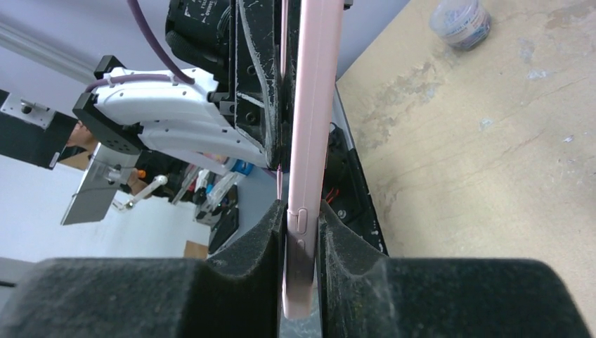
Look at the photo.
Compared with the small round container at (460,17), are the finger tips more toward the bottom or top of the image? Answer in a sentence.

The finger tips are nearer the bottom of the image than the small round container at (460,17).

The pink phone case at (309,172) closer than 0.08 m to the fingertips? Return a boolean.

True

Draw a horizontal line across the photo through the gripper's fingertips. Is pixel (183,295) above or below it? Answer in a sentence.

In the photo, pixel (183,295) is below the gripper's fingertips.

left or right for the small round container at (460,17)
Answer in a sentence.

It's right for the small round container at (460,17).

